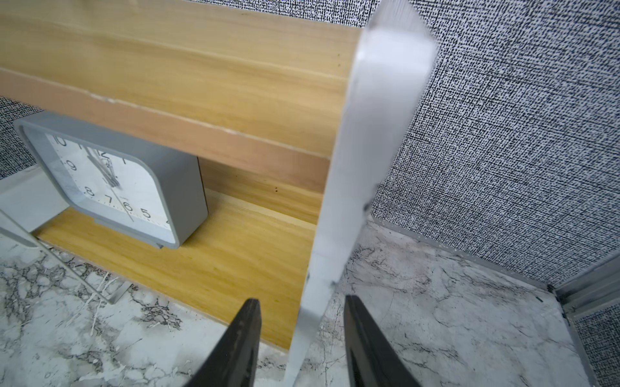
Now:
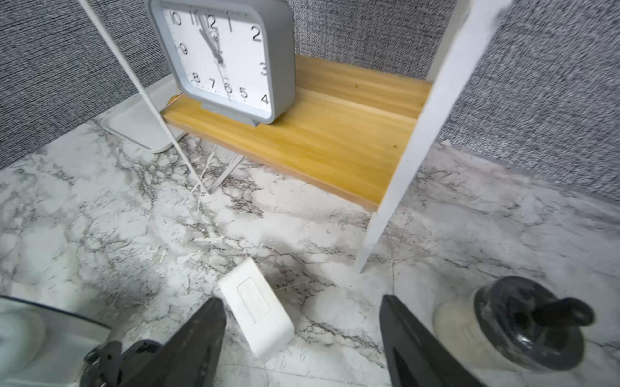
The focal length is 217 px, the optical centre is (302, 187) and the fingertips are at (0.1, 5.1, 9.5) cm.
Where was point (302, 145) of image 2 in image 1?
[213, 271]
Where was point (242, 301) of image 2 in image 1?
out of view
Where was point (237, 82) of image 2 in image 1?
[137, 204]
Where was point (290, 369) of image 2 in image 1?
out of view
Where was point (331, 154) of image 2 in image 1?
[243, 282]
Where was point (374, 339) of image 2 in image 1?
out of view
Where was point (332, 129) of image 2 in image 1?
[247, 247]
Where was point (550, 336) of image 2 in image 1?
out of view
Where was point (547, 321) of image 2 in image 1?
out of view
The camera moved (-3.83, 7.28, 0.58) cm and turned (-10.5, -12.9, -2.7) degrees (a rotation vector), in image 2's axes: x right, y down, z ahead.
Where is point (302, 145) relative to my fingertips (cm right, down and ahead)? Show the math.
In image 1: (213, 271)
Lens distortion: small, but non-square pixels can throw off triangulation
Depth ≈ 22.6 cm
Right of the camera ≈ 0.0 cm
Down from the camera ≈ -4.1 cm
From the fingertips = (right, down, depth) − fingertips = (0.0, -4.1, 22.6) − (0.1, 5.1, 9.5) = (-0.1, -9.2, 13.1) cm
Between the fingers? no
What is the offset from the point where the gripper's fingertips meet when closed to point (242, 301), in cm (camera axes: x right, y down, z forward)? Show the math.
In image 1: out of view, so can't triangulate
Depth ≈ 21.6 cm
Right of the camera ≈ -6.0 cm
Down from the camera ≈ 10.6 cm
From the fingertips = (right, down, depth) − fingertips = (-6.0, 10.6, 21.6) − (0.1, 5.1, 9.5) = (-6.1, 5.5, 12.1) cm
Between the fingers? no
